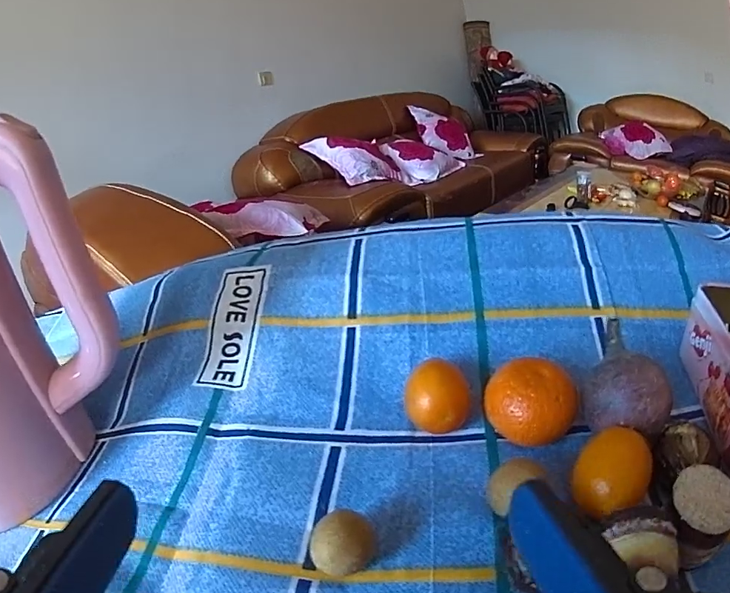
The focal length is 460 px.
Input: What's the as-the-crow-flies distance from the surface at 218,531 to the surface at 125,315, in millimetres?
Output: About 212 mm
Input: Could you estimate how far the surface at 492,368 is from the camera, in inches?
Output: About 9.6 in
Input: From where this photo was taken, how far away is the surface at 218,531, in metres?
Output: About 0.172 m
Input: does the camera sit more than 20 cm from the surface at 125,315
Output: Yes
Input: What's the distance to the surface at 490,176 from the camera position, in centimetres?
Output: About 247.2 cm
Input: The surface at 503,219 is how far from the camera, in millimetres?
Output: About 312 mm
